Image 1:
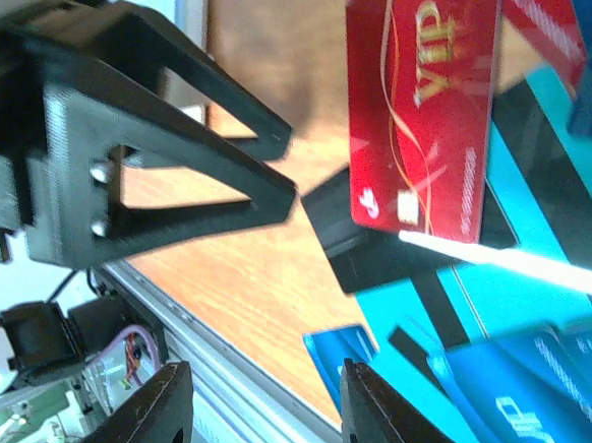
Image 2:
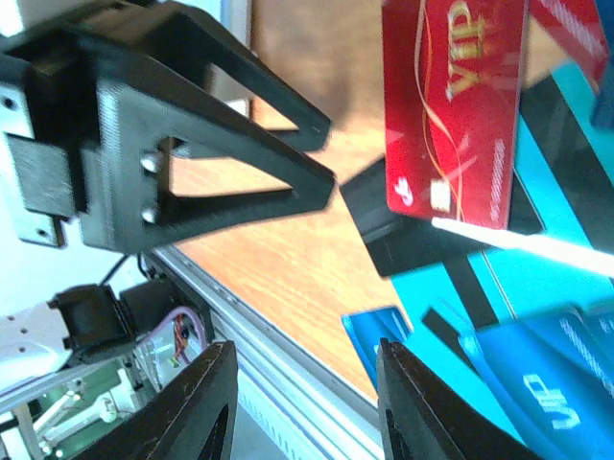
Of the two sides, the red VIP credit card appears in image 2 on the right.
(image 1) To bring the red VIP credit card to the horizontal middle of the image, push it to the left.
